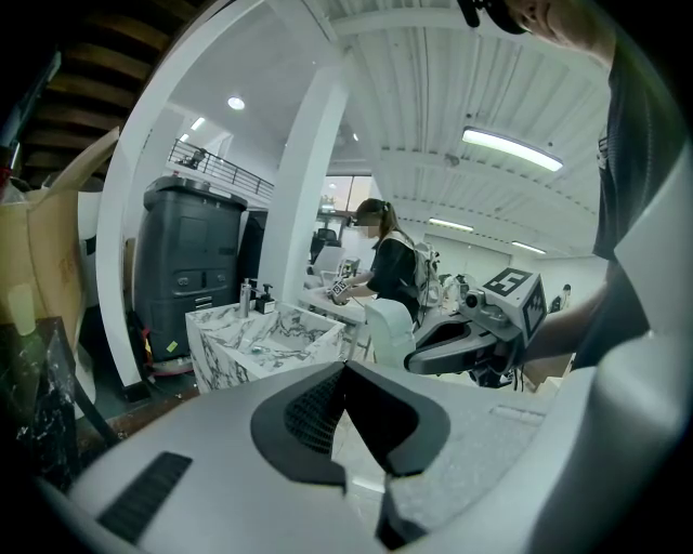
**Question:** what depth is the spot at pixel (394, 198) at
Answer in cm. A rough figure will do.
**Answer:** 407 cm.

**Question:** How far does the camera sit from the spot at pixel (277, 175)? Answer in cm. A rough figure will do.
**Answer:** 93 cm.

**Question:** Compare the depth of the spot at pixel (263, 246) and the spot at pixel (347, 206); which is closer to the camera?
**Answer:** The spot at pixel (263, 246).

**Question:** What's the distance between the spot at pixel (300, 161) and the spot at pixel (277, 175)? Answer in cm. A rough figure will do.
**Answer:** 19 cm.

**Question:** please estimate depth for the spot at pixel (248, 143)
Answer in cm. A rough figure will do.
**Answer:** 412 cm.

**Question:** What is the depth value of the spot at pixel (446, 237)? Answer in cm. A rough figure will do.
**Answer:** 486 cm.

